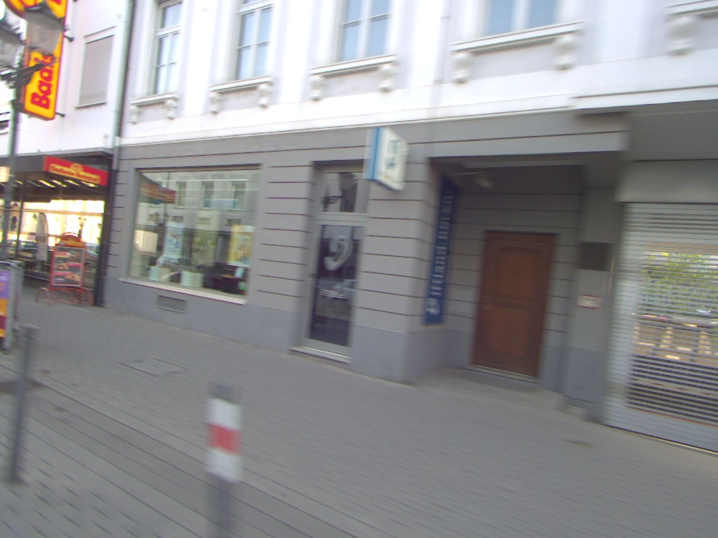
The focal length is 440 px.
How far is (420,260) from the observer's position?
6.82 metres

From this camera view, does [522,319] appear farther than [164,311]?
No

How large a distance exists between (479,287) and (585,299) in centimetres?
176

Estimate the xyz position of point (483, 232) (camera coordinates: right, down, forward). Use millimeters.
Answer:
(2266, -639, 8235)

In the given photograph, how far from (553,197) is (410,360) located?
3.70m

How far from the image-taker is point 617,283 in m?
7.05

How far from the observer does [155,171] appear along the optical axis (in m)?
9.97

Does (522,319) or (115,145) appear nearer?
(522,319)

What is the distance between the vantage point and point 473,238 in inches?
327

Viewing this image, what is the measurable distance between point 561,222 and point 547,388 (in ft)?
8.88

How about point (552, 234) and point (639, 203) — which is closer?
point (639, 203)

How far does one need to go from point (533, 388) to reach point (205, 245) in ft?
23.4

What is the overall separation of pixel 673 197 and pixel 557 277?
6.33 ft

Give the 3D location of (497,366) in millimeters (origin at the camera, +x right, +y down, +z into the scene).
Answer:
(2494, 1705, 8094)

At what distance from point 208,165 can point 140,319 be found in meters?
3.69

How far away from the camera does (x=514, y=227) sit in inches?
314

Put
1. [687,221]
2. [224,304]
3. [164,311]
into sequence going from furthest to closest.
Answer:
[164,311] → [224,304] → [687,221]

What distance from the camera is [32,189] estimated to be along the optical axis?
49.5ft

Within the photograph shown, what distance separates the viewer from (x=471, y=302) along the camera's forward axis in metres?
8.24

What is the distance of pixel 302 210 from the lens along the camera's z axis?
776cm

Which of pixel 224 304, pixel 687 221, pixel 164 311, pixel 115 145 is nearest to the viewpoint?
pixel 687 221

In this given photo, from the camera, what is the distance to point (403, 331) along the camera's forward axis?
21.9ft

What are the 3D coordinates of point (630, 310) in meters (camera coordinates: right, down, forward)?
(4.15, 0.62, 6.99)
